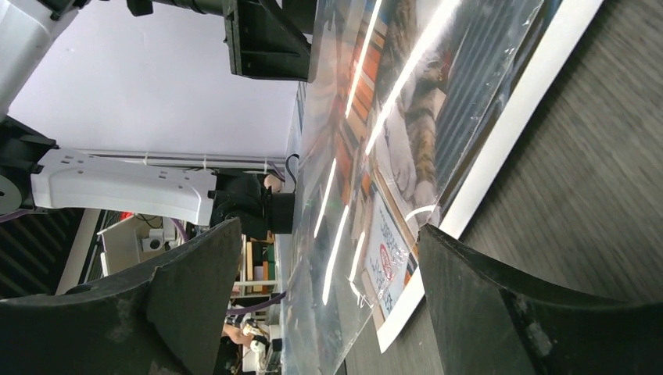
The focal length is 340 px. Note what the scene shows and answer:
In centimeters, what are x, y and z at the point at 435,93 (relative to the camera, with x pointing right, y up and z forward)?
(5.8, 5.5, 19.4)

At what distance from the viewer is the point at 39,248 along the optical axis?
3056 mm

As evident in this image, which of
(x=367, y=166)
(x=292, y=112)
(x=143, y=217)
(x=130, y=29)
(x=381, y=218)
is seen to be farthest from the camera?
(x=143, y=217)

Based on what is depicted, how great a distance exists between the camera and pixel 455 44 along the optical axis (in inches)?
6.92

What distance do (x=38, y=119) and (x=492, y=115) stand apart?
34.21 inches

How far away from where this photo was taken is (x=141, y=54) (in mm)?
605

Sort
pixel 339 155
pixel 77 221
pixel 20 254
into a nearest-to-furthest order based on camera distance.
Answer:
pixel 339 155, pixel 20 254, pixel 77 221

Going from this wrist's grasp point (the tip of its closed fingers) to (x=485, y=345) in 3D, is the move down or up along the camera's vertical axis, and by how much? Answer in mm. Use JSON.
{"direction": "down", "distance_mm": 21}

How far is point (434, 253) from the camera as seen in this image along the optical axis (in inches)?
4.74

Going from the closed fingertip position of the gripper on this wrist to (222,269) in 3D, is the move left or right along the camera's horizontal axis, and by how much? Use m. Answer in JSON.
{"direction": "left", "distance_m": 0.038}

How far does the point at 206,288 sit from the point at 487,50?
0.501 ft

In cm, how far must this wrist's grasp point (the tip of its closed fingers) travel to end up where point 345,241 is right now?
20.5

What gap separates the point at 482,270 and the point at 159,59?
2.270ft

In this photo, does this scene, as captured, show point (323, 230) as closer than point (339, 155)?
No

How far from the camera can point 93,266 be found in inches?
138.34

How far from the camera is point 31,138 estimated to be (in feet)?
1.30

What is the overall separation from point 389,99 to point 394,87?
0.01 metres

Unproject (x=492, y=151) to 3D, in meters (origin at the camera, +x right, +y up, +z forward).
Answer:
(0.070, 0.016, 0.148)

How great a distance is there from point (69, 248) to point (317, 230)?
4.05m

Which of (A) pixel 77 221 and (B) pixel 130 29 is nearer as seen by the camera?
(B) pixel 130 29

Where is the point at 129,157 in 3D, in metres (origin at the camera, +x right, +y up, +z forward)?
(-0.477, 0.073, 0.784)

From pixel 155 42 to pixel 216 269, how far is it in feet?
2.02

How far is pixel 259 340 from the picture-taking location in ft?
3.15

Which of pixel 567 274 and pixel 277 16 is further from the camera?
pixel 277 16

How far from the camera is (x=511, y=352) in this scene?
0.228ft

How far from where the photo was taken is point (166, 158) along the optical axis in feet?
2.66

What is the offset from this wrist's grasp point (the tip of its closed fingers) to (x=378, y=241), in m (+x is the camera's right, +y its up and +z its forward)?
(0.038, -0.024, 0.119)
